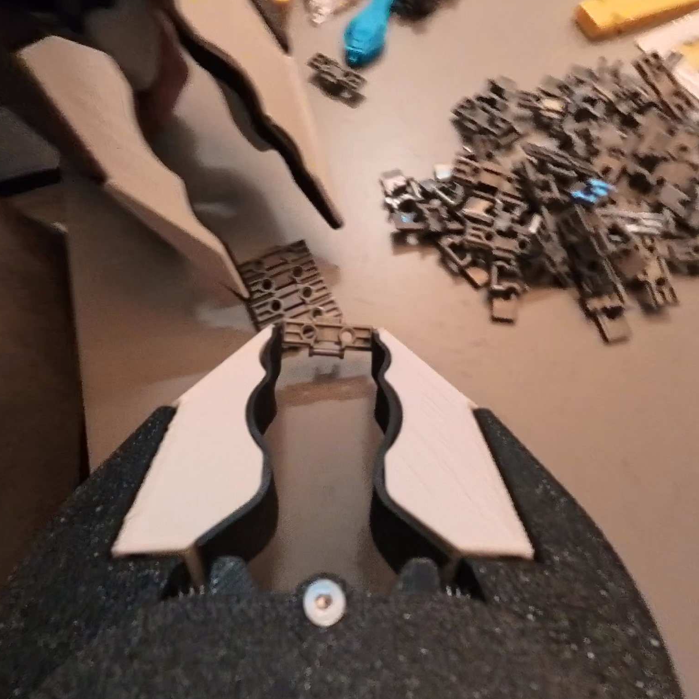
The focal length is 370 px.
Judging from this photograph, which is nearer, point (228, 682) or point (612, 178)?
point (228, 682)

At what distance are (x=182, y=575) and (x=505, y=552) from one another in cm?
5.4

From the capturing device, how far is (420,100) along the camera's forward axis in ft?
0.74

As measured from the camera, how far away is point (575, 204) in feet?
0.61

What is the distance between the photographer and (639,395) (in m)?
0.17

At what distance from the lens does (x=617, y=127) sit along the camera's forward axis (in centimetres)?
20.3

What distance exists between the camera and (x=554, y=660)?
4.6 centimetres

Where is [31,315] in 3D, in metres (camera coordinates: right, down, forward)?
(-0.146, -0.015, 0.163)

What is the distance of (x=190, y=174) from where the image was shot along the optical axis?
0.694ft

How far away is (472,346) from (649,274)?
0.278 ft

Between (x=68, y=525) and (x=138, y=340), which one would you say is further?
(x=138, y=340)

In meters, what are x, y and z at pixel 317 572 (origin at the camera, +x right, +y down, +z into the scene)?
(-0.013, 0.089, 0.142)

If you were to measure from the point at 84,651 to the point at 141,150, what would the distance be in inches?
5.79

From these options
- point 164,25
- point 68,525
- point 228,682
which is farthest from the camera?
point 164,25

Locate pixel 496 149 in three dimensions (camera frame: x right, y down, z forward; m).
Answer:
(0.078, -0.106, 0.208)

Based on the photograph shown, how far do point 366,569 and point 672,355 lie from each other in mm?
163

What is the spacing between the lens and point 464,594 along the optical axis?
0.214 feet

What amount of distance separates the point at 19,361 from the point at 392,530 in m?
0.17

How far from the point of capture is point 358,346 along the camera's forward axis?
154mm

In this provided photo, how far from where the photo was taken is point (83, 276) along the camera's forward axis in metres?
0.19

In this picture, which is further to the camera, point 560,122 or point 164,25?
point 560,122

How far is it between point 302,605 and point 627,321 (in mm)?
191

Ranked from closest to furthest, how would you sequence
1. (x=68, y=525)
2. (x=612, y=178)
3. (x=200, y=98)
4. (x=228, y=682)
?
(x=228, y=682) → (x=68, y=525) → (x=612, y=178) → (x=200, y=98)
